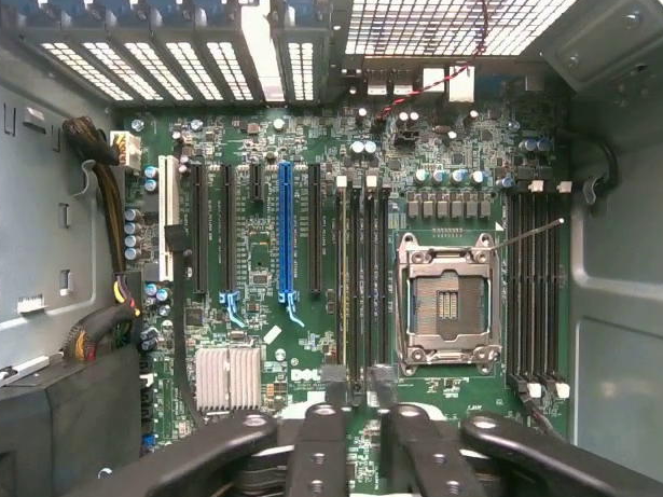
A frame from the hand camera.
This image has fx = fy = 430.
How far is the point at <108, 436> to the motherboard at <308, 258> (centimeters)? Roughly 16.2cm in a straight line.
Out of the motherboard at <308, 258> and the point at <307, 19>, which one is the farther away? The motherboard at <308, 258> is farther.
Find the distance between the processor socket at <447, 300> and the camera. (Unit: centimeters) 30.7cm or so.
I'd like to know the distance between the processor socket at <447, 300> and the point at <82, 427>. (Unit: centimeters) It's about 23.7cm.
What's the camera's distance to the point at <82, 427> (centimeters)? I'd say 20.9cm.
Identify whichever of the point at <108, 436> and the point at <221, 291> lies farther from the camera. It would be the point at <221, 291>.
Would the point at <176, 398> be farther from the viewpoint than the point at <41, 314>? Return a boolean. true
